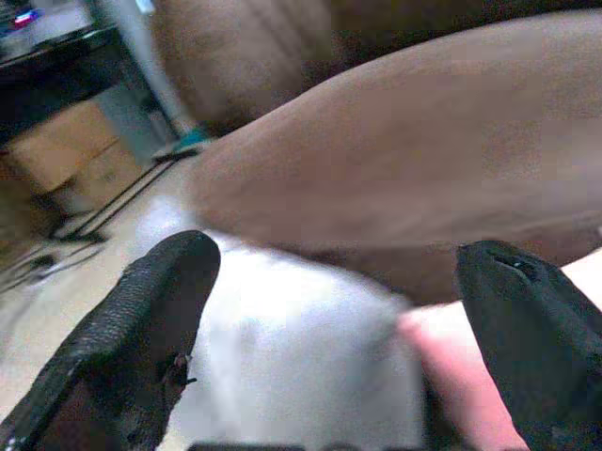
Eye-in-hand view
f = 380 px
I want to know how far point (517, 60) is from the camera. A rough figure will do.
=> Approx. 40 centimetres.
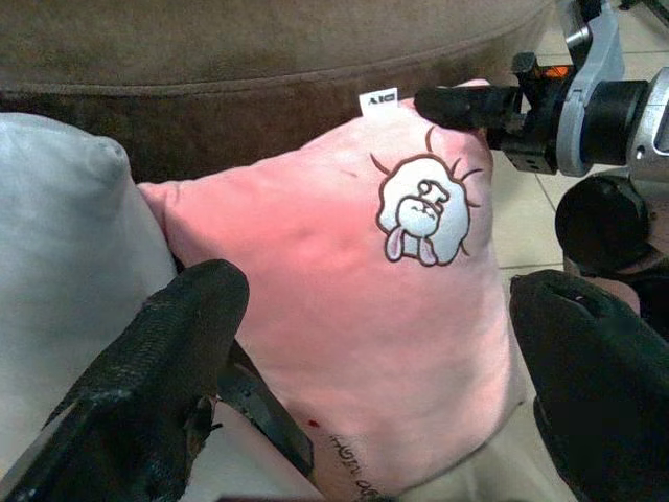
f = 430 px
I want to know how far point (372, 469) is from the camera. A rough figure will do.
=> Approx. 38 centimetres.
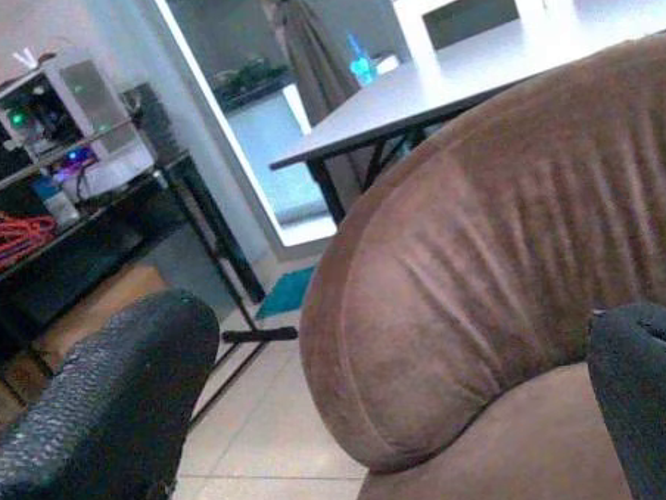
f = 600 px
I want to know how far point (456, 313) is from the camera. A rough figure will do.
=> Approx. 80 centimetres.
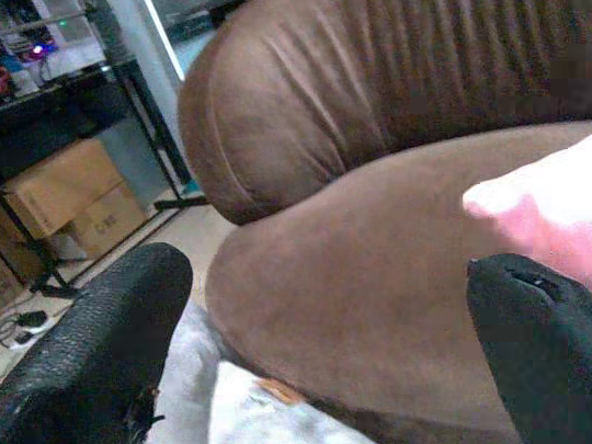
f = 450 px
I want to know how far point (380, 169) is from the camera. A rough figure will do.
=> Approx. 70 centimetres.
